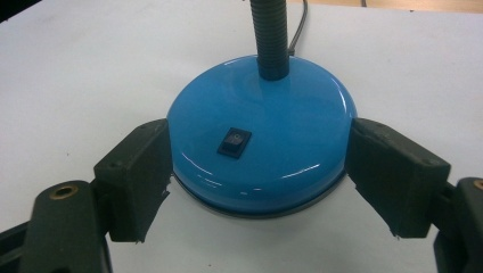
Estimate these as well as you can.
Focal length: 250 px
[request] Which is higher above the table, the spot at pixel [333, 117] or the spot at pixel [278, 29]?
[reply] The spot at pixel [278, 29]
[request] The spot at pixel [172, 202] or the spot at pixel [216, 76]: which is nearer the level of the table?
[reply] The spot at pixel [172, 202]
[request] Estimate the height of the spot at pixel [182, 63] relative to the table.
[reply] ~0 mm
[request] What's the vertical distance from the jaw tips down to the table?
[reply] ~59 mm
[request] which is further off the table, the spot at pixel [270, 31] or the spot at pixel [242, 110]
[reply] The spot at pixel [270, 31]
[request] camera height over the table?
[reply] ~151 mm
